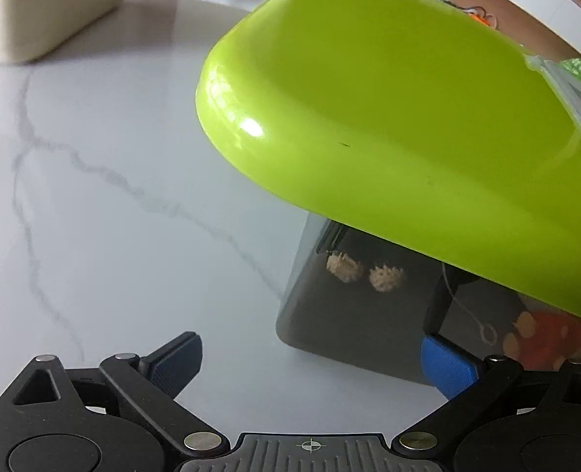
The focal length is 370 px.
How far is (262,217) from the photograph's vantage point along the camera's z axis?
24.1cm

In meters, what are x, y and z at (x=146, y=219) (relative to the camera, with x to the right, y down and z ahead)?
(-0.090, -0.011, 0.217)

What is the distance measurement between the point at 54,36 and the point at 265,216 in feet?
1.10

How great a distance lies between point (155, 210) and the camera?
0.729 ft

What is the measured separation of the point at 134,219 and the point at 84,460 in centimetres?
18.2

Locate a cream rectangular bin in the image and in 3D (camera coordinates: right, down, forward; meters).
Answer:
(55, 7), at (-0.259, -0.250, 0.278)

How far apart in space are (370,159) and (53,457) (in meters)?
0.10

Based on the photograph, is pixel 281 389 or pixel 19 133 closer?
pixel 281 389

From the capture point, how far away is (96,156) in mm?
234

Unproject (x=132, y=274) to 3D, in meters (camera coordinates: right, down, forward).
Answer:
(-0.089, 0.021, 0.193)

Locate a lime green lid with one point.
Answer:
(406, 118)

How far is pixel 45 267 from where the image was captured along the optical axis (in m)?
0.18

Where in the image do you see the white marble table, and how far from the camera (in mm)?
(65,217), 201 mm

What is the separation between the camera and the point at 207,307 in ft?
0.64

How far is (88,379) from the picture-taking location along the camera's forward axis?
79 millimetres

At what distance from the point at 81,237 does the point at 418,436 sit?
0.21m

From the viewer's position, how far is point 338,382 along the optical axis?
0.19m

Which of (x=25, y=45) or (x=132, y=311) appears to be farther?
(x=25, y=45)

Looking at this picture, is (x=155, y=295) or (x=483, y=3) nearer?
(x=155, y=295)

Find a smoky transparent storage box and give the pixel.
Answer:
(358, 315)

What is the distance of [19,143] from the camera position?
0.22 metres
